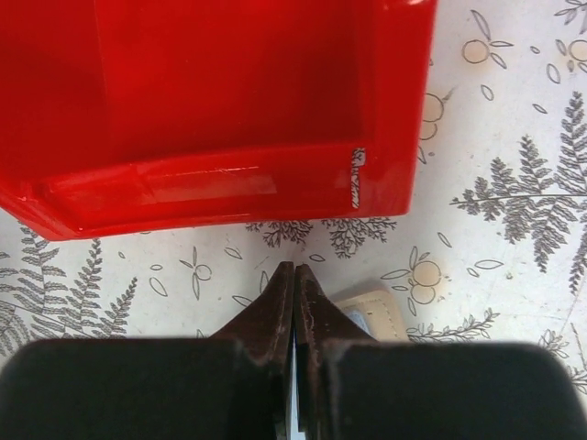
Quick sanity check: the red bin located at (391, 110) more than 0.2 meters out from the camera?
A. Yes
B. No
B. No
For this image, determine the depth of the surface at (38, 164).
A. 0.238 meters
B. 0.477 meters
C. 0.119 meters
D. 0.956 meters
C. 0.119 meters
Say the depth of the surface at (156, 162).
A. 0.112 meters
B. 0.077 meters
A. 0.112 meters
Quick one: depth of the surface at (511, 90)?
A. 0.543 meters
B. 0.271 meters
C. 0.136 meters
D. 1.086 meters
C. 0.136 meters
If I'm looking through this camera, how far away is the surface at (125, 181)?
A. 0.060 meters
B. 0.031 meters
C. 0.116 meters
C. 0.116 meters
Checking: how far is the surface at (464, 95) from my camera right now?
A. 0.138 meters
B. 1.347 meters
C. 0.631 meters
D. 0.295 meters
A. 0.138 meters
